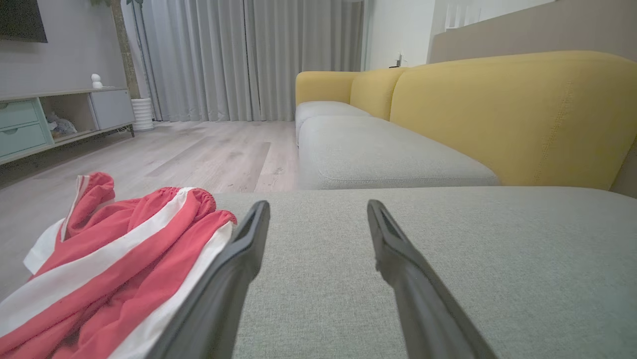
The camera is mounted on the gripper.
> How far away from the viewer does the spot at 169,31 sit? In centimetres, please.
about 310.2 centimetres
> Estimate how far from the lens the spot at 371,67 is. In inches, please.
about 116.6 inches
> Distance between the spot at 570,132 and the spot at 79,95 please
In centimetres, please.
about 296.5 centimetres
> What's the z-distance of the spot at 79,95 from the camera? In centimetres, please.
about 192.2 centimetres
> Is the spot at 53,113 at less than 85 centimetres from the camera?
no
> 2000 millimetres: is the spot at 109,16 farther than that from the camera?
yes
